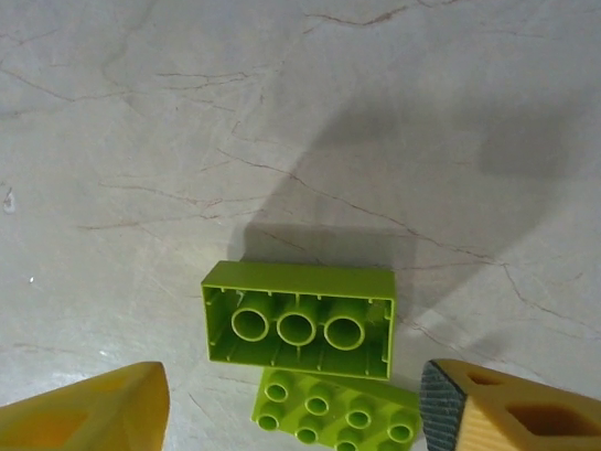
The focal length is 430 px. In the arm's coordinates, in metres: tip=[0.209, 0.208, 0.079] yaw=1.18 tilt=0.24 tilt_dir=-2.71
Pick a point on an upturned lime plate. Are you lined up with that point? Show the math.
Upturned lime plate: pixel (299, 321)
Spot straight below the gripper: (322, 284)
Gap right in the picture ~ -0.008 m
Gap up in the picture ~ -0.016 m
Picture right, in the arm's axes = (cos(yaw), sin(yaw)) = (cos(1.18), sin(1.18)) = (0.381, 0.925)
Picture up, in the arm's axes = (-sin(yaw), cos(yaw)) = (-0.925, 0.381)
Move = gap right * picture right + gap up * picture up = -0.008 * (0.381, 0.925) + (-0.016) * (-0.925, 0.381) = (0.012, -0.013) m
New position = tip + move = (0.209, 0.208) + (0.012, -0.013) = (0.221, 0.195) m
Distance to move = sqrt(0.012**2 + (-0.013)**2) = 0.018 m
Lined up (within 0.02 m)? 0.018 < 0.02, so yes
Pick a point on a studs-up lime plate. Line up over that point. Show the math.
Studs-up lime plate: pixel (340, 418)
Spot straight below the gripper: (322, 284)
Gap right in the picture ~ 0.006 m
Gap up in the picture ~ -0.062 m
Picture right, in the arm's axes = (cos(yaw), sin(yaw)) = (cos(1.18), sin(1.18)) = (0.381, 0.925)
Picture up, in the arm's axes = (-sin(yaw), cos(yaw)) = (-0.925, 0.381)
Move = gap right * picture right + gap up * picture up = 0.006 * (0.381, 0.925) + (-0.062) * (-0.925, 0.381) = (0.060, -0.018) m
New position = tip + move = (0.209, 0.208) + (0.060, -0.018) = (0.269, 0.190) m
Distance to move = sqrt(0.060**2 + (-0.018)**2) = 0.063 m
Lined up already (within 0.02 m)? 0.063 >= 0.02, so no
